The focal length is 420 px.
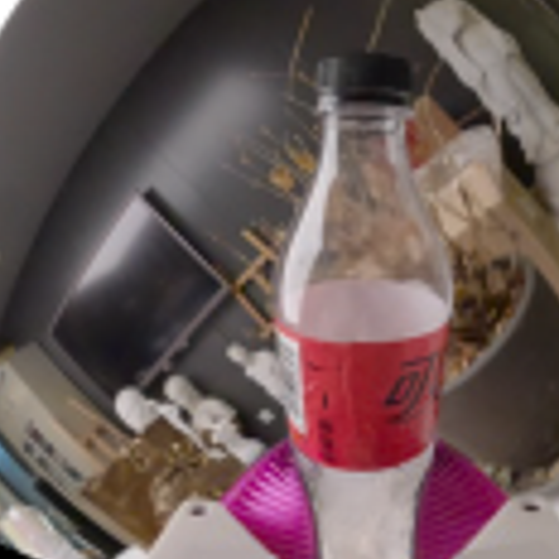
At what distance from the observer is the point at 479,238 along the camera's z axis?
22.84 inches

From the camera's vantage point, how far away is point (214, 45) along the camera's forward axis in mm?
2397

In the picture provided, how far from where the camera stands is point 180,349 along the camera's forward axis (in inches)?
116.64

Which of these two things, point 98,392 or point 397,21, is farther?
point 98,392

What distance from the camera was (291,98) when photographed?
2373 millimetres

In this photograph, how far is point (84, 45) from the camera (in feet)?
6.105

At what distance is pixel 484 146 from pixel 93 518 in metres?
4.351

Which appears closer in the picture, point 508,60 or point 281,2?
point 508,60

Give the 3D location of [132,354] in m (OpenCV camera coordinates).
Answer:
(-1.117, 0.544, 2.982)

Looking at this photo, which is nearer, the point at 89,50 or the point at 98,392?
the point at 89,50

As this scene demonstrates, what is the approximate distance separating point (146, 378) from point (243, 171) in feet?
5.459

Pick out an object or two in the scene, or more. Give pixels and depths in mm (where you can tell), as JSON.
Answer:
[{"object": "woven basket", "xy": [479, 310], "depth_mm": 393}, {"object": "clear plastic bottle", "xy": [368, 296]}]

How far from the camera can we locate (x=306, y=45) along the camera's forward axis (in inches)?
90.51

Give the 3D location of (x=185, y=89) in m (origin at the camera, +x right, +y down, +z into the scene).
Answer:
(-0.658, -1.214, 2.497)

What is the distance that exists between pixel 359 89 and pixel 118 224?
288.9 cm

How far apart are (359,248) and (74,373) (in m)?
3.728

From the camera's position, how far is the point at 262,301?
2.739 metres

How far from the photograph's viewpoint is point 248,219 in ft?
8.607
